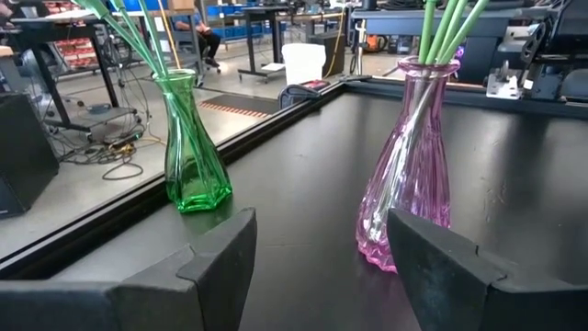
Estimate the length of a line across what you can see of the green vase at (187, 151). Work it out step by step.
Physical size: about 12.9 cm
Endpoints: (163, 78), (206, 210)
Apparent size = sqrt((206 - 163)^2 + (210 - 78)^2) = 139 px
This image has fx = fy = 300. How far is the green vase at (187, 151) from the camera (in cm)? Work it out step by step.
Distance from the camera = focal length * physical size / apparent size = 300 * 12.9 / 139 = 27.8 cm
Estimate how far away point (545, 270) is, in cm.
21.7
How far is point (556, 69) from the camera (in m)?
0.481
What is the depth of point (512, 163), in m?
0.356
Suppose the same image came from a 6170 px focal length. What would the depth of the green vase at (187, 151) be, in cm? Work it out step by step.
Distance from the camera = focal length * physical size / apparent size = 6170 * 12.9 / 139 = 572.6 cm
